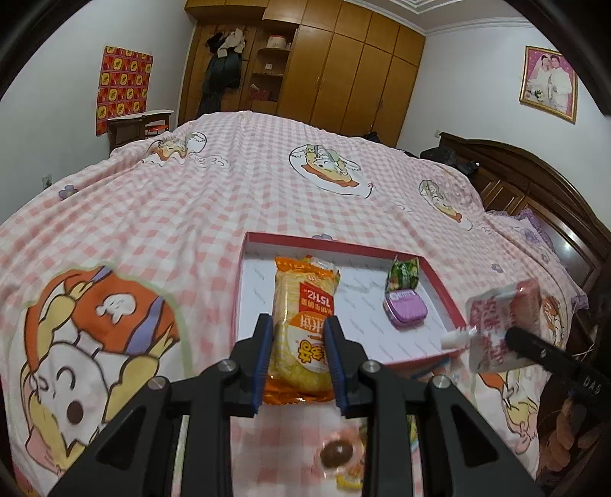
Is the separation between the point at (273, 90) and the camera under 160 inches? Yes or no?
Yes
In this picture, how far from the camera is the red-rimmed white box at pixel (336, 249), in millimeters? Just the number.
312
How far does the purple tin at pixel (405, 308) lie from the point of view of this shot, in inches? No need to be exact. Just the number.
10
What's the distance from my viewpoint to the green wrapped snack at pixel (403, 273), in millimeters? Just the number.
290
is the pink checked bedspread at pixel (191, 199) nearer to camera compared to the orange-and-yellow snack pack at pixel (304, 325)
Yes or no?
No
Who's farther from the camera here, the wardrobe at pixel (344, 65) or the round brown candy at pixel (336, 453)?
wardrobe
